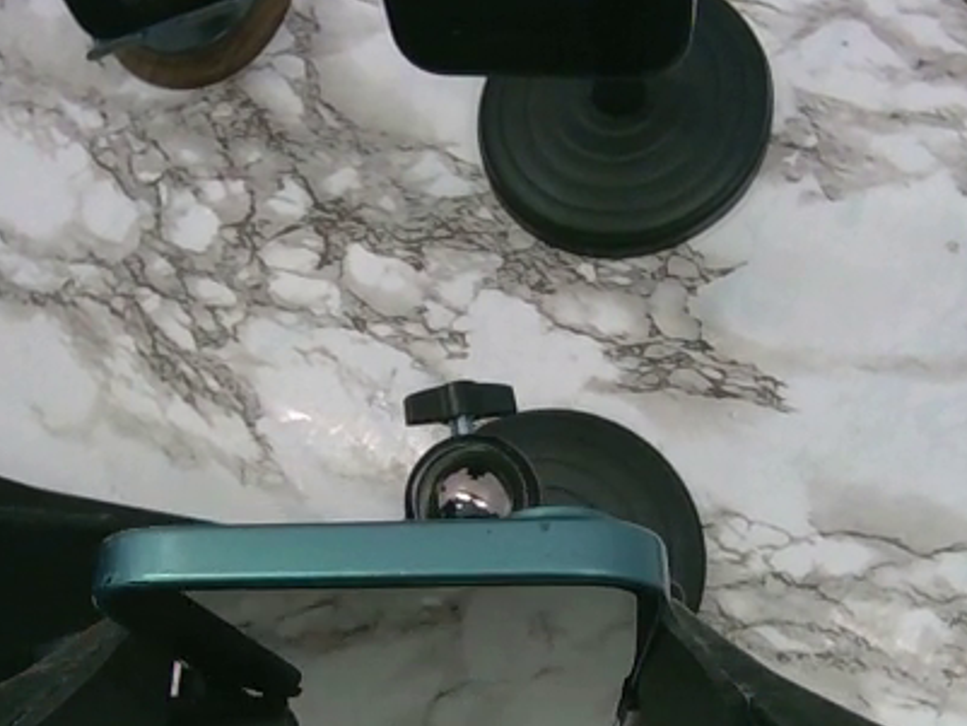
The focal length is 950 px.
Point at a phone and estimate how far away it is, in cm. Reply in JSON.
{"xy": [391, 555], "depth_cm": 10.6}
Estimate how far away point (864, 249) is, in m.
0.34
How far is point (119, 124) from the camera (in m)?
0.43
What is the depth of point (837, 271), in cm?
34.6
